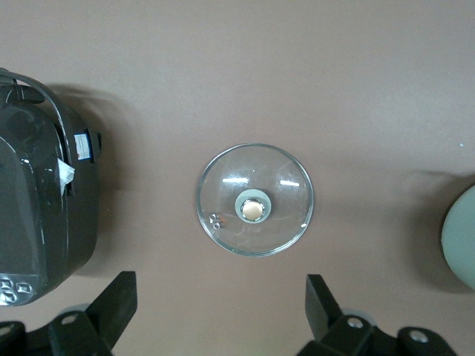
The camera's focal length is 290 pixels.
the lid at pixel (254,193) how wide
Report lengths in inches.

9.5

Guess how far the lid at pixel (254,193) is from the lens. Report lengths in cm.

56.7

